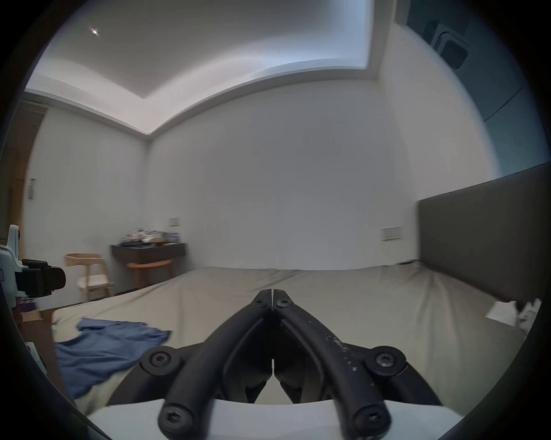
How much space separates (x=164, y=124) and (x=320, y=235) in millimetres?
2485

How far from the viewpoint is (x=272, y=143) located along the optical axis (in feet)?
4.537

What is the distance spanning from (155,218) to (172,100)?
5.737 ft

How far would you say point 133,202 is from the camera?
175.0 centimetres

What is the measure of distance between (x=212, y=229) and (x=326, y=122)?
4.865 ft

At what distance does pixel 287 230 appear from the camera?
1334 mm

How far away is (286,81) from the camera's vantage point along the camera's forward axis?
132.5 centimetres

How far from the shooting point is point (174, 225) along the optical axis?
170.3 centimetres

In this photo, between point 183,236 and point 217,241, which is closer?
point 217,241

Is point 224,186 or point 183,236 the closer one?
point 224,186

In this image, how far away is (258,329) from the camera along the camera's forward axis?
0.070 m

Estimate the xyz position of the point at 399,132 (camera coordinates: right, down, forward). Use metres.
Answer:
(1.131, -0.803, 1.063)

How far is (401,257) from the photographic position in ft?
3.463

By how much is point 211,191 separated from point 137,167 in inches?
61.36

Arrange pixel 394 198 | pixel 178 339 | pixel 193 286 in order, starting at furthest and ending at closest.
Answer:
pixel 394 198
pixel 193 286
pixel 178 339

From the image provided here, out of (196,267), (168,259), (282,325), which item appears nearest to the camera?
(282,325)

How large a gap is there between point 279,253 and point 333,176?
0.774m

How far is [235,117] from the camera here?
150.4 centimetres

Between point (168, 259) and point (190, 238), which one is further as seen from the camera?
point (190, 238)

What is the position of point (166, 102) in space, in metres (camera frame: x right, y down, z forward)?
(-1.609, -1.755, 1.628)

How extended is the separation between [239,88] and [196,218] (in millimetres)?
1523

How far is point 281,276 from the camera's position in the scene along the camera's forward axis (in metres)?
1.178

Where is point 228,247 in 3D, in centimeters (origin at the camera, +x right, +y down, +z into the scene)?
(-44.1, 25.7, 148.5)
